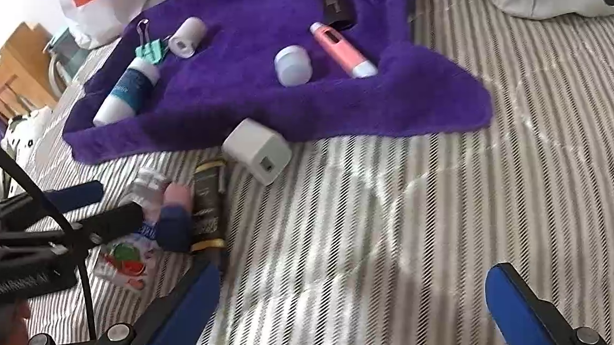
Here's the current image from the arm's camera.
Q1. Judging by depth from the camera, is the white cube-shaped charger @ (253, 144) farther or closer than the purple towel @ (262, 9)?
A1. closer

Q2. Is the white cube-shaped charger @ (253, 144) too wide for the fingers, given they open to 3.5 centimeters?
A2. No.

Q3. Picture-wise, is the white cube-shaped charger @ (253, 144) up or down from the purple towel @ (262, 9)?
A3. down

